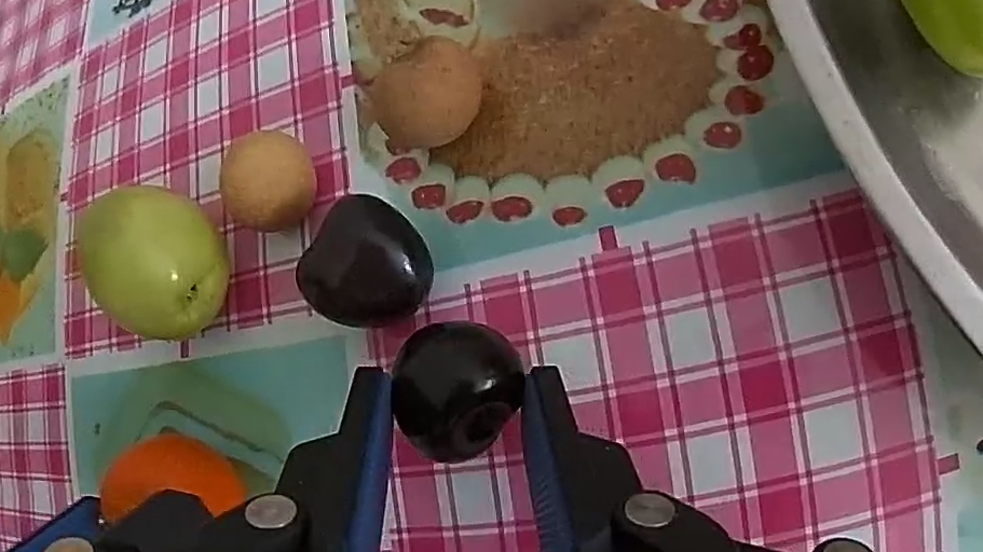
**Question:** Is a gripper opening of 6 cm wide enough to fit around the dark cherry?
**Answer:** yes

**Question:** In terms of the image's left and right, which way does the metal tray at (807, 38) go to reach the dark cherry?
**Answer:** left

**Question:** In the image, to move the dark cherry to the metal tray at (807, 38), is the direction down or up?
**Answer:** up

